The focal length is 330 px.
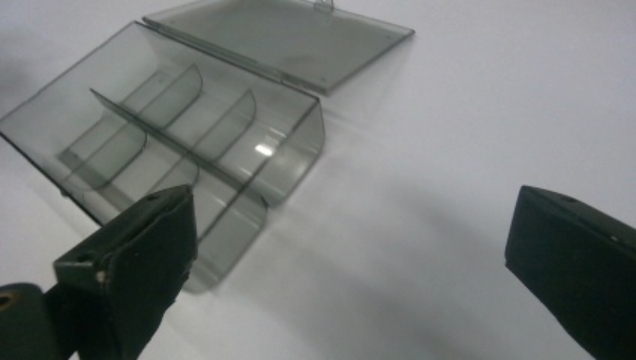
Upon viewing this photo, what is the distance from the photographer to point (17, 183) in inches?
9.58

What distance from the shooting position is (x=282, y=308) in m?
0.17

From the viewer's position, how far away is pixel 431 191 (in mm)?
194

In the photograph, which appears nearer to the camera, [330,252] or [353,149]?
[330,252]

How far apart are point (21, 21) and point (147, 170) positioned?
0.30 metres

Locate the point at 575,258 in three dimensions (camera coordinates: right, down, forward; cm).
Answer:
(5.6, 1.7, 7.0)

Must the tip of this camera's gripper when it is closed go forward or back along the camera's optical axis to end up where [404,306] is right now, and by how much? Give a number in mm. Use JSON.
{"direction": "forward", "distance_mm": 53}

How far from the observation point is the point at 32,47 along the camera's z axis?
0.34 metres

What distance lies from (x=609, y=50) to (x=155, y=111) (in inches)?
13.37

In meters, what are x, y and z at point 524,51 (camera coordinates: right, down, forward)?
(0.154, -0.096, 0.239)

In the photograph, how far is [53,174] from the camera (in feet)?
0.79

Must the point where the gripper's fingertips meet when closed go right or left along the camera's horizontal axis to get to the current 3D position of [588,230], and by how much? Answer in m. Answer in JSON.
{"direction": "right", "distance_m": 0.048}

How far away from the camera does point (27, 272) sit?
204 millimetres

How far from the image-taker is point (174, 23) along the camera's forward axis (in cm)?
32.1

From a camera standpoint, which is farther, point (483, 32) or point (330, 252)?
point (483, 32)

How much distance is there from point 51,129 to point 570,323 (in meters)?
0.31

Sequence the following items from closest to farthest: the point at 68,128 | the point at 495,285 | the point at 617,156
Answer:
1. the point at 495,285
2. the point at 617,156
3. the point at 68,128

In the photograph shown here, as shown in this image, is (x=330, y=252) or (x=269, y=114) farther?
(x=269, y=114)

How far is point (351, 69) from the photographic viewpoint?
0.25m

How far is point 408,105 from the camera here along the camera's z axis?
22.9cm

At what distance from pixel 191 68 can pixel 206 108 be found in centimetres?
4.4

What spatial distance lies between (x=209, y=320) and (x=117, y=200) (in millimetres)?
111

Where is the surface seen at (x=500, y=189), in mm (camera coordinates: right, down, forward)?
(107, 5, 189)

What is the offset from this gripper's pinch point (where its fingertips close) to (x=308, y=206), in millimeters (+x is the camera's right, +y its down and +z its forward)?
(-14, 7, 88)

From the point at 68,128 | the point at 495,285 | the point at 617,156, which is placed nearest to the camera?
the point at 495,285

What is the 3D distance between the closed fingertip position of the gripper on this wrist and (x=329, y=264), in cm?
7.9

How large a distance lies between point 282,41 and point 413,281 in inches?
8.77
